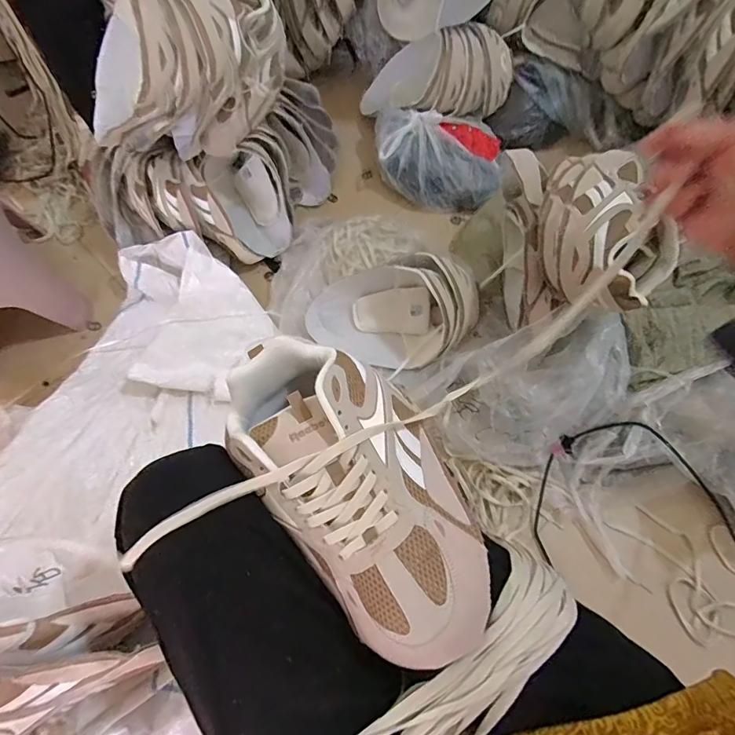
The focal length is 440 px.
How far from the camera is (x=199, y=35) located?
22.84 inches

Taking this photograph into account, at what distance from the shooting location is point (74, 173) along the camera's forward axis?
91.7cm

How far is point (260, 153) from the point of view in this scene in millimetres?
808

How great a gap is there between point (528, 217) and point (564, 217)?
0.219 feet

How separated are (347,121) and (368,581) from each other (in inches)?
39.39

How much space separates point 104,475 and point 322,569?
45.0cm

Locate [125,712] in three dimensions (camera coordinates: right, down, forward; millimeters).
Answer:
(-265, 378, 478)

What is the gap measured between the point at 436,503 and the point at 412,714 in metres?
0.135

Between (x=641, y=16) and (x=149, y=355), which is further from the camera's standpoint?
(x=641, y=16)

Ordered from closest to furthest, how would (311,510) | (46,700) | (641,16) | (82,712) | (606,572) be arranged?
(311,510) < (46,700) < (82,712) < (606,572) < (641,16)

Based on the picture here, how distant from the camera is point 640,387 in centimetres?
66.7

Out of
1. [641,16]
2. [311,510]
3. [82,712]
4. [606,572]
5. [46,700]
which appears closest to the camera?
[311,510]

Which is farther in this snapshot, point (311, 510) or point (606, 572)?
point (606, 572)

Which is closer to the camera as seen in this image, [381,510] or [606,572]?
[381,510]

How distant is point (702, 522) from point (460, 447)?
38.6cm

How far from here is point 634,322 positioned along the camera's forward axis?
2.226 ft

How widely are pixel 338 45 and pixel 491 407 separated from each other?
0.907 metres

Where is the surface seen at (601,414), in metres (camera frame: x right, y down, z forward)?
(0.358, 0.071, 0.667)

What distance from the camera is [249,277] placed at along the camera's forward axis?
2.802 ft

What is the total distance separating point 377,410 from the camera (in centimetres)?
35.0

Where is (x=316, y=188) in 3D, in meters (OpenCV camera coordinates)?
(-0.105, -0.373, 0.908)

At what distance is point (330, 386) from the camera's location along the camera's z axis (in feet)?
1.077

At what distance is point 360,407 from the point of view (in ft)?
1.117
